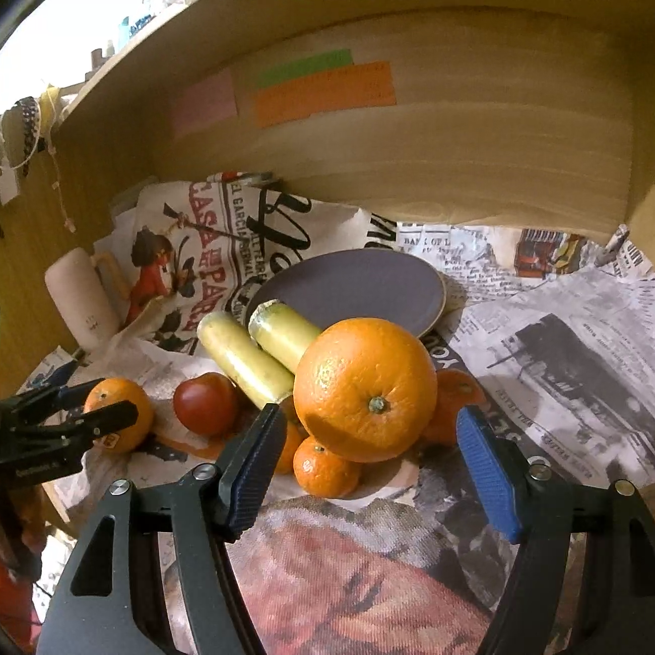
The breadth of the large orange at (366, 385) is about 60 mm.
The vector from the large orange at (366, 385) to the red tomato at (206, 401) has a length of 123 mm.
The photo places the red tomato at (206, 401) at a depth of 179 mm.
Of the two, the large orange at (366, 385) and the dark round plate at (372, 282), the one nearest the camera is the large orange.
